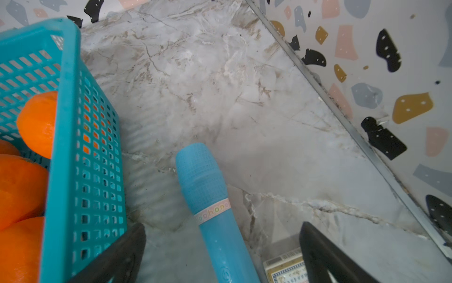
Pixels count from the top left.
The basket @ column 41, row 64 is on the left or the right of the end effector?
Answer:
Left
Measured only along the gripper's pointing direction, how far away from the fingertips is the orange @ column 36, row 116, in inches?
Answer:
3.2 in
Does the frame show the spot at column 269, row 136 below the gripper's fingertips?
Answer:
No
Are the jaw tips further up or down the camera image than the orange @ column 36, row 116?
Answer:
Down
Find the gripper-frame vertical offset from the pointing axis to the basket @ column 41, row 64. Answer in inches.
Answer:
Up 3.2 in
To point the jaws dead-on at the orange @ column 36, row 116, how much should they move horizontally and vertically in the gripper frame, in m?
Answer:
Left 0.179 m, up 0.039 m
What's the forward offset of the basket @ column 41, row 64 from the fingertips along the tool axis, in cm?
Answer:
12.2 cm
